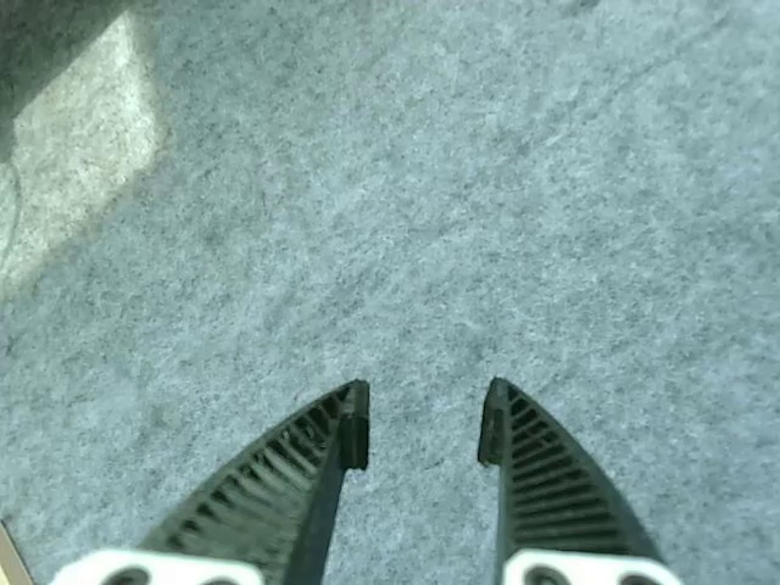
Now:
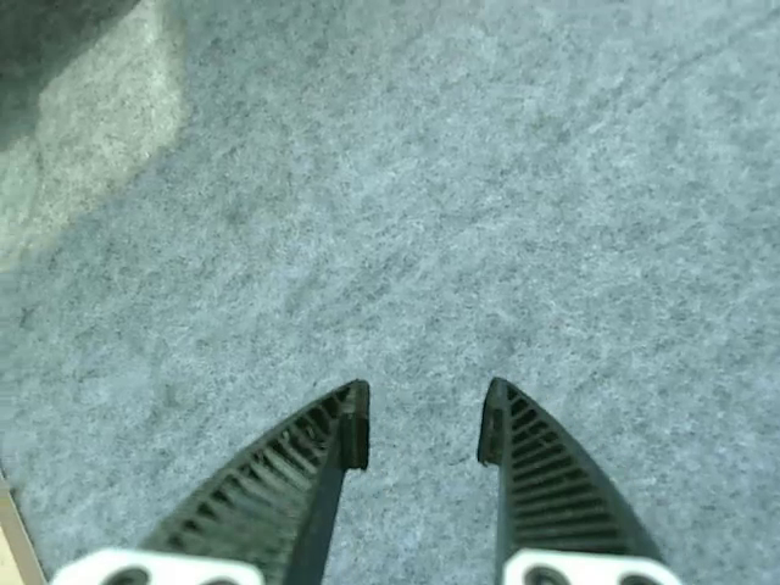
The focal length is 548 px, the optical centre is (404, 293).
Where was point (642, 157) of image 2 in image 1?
[597, 168]
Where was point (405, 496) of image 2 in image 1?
[385, 501]
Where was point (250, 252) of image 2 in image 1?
[228, 272]
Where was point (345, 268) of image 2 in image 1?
[320, 284]
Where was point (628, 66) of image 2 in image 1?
[582, 79]
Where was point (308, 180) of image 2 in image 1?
[282, 200]
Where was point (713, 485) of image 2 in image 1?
[667, 475]
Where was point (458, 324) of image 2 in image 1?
[429, 334]
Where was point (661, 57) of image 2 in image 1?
[613, 70]
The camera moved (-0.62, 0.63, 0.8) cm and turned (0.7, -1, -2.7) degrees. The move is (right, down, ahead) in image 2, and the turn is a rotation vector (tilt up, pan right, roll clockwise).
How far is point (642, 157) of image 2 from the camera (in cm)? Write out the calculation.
In image 1: (597, 168)
Lens distortion: small
Without the rotation = (597, 168) rotated by (-0.7, 1, 2.7) degrees = (613, 184)
Shift in x = 613 - 642 = -29 px
Pixels from centre = 613 - 404 = 209 px
Depth = (focal length * move right - pixels from centre * move ahead) / shift = (548 * (-0.62) - 209 * 0.8) / (-29) = (-339.76 - 167.2) / (-29) = -506.96 / (-29) = 17.5 cm
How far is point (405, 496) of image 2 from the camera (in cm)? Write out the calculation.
In image 1: (385, 501)
Lens distortion: small
Without the rotation = (385, 501) rotated by (-0.7, 1, 2.7) degrees = (385, 508)
Shift in x = 385 - 405 = -20 px
Pixels from centre = 385 - 404 = -19 px
Depth = (focal length * move right - pixels from centre * move ahead) / shift = (548 * (-0.62) - (-19) * 0.8) / (-20) = (-339.76 - (-15.2)) / (-20) = -324.56 / (-20) = 16.2 cm
